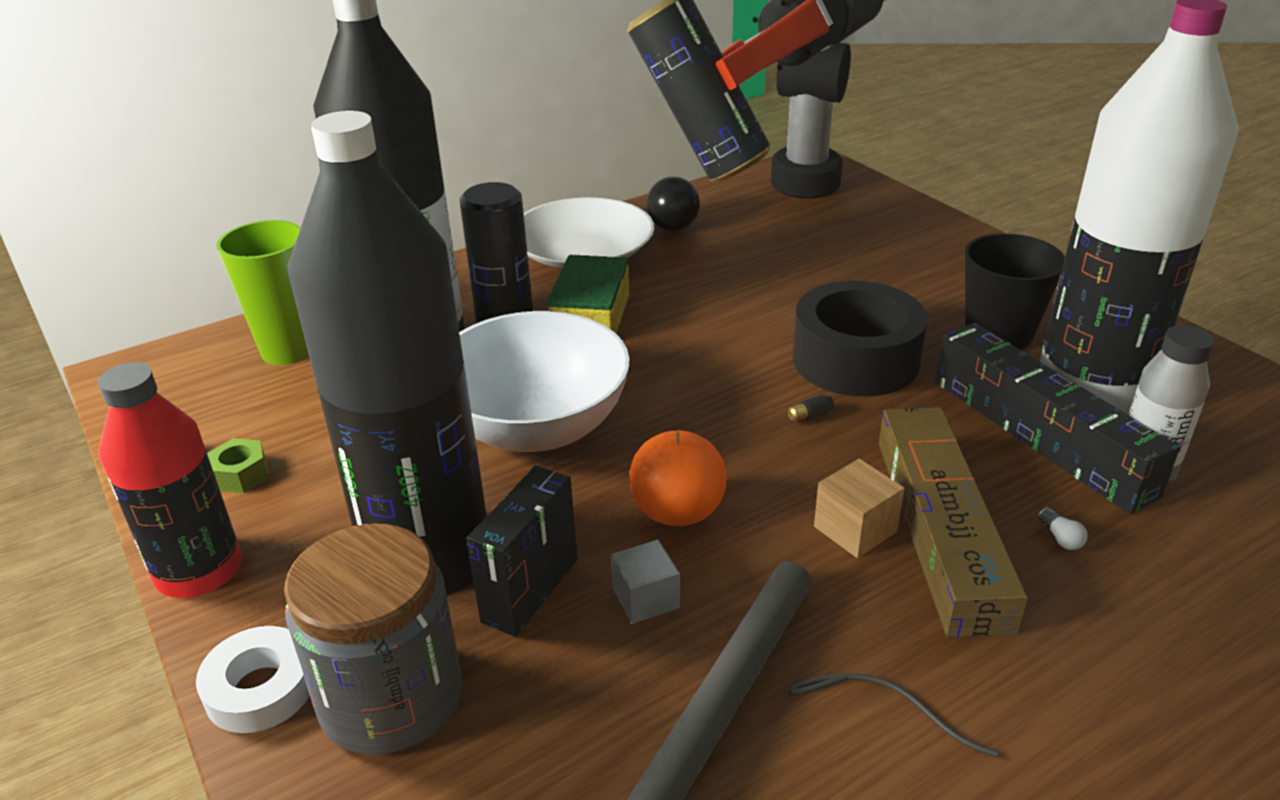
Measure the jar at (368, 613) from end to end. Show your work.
Physical span ≈ 12.8 cm
Edges: (341, 529), (411, 745)
Span in the image = √((411 − 341)² + (745 − 529)²) = 227 px
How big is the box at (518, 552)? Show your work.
Physical span ≈ 9.4 cm
Edges: (477, 604), (571, 487)
Span in the image = √((571 − 477)² + (604 − 487)²) = 150 px
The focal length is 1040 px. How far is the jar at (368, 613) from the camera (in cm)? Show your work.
Depth = focal length × physical span / span in the image = 1040 × 12.8 / 227 = 58.6 cm
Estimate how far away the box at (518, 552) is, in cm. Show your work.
Depth = focal length × physical span / span in the image = 1040 × 9.4 / 150 = 65.2 cm
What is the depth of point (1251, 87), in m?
3.17
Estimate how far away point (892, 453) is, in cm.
76.6
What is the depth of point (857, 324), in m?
0.93
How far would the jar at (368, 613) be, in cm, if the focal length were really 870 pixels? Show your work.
Depth = focal length × physical span / span in the image = 870 × 12.8 / 227 = 49.1 cm
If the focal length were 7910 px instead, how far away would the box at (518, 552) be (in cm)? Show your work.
Depth = focal length × physical span / span in the image = 7910 × 9.4 / 150 = 495.7 cm
